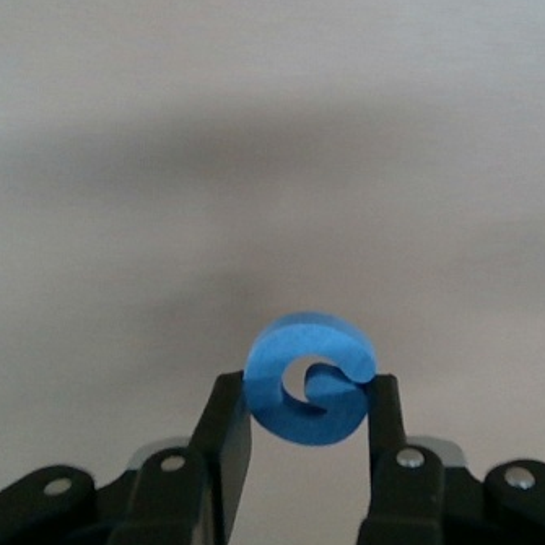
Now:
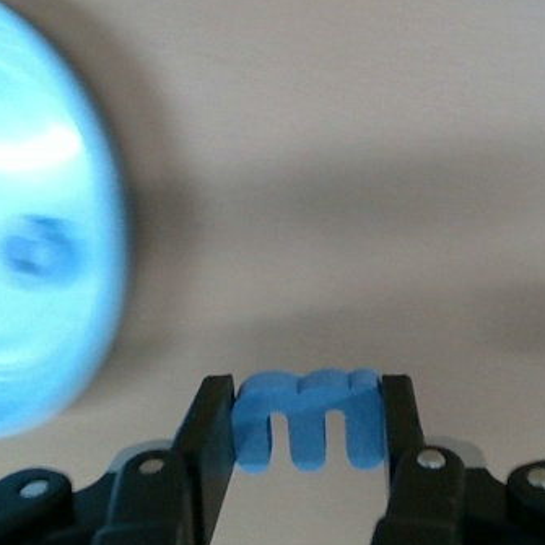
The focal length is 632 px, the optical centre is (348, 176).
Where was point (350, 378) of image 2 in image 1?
moved
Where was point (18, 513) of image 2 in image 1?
on the gripper
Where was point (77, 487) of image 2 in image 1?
on the gripper
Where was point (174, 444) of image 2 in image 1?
on the gripper
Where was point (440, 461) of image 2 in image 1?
on the gripper
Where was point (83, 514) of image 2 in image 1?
on the gripper
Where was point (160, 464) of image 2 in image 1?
on the gripper
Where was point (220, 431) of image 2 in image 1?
on the gripper
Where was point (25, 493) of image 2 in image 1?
on the gripper
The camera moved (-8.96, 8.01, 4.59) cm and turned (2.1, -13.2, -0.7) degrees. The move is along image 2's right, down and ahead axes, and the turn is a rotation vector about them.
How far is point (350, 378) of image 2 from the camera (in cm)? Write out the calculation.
Match in image 1: it moved, so can't triangulate
Estimated depth ≈ 14.6 cm
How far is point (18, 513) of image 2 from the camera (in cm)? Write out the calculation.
Match in image 1: it moves with the camera, so can't triangulate
Estimated depth ≈ 10.0 cm
